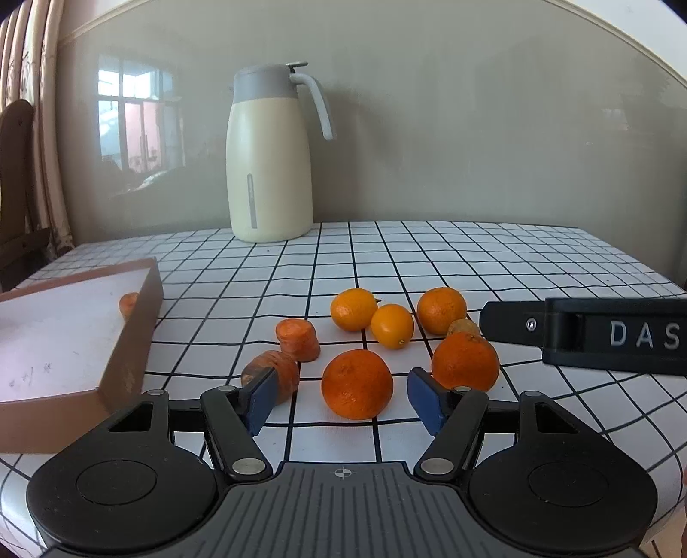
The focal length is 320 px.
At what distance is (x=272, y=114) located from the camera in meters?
0.386

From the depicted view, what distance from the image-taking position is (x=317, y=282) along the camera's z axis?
33.5 centimetres

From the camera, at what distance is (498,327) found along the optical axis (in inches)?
4.69

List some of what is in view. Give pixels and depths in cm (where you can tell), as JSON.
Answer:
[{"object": "white floor", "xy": [61, 336]}, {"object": "large round deep-orange mandarin", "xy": [357, 383], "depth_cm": 16.0}, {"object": "small brownish-green round fruit", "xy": [464, 329]}]

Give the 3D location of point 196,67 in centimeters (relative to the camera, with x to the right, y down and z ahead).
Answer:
(-27.8, -43.4, 44.3)

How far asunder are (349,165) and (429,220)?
18.3 cm

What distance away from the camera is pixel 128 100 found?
45.5 cm

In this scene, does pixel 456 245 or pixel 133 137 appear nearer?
pixel 456 245

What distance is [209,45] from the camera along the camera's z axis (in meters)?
0.425

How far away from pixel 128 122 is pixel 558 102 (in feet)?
2.930

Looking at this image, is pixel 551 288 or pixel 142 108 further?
pixel 142 108

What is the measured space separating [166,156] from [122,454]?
63.2 centimetres

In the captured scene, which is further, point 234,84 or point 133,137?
point 133,137

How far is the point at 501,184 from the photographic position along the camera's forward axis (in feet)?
1.812

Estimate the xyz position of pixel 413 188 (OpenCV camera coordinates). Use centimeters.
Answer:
(12.8, -20.0, 55.9)

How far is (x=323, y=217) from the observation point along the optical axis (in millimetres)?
580

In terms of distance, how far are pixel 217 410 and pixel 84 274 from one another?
309 mm

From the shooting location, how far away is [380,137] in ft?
1.700
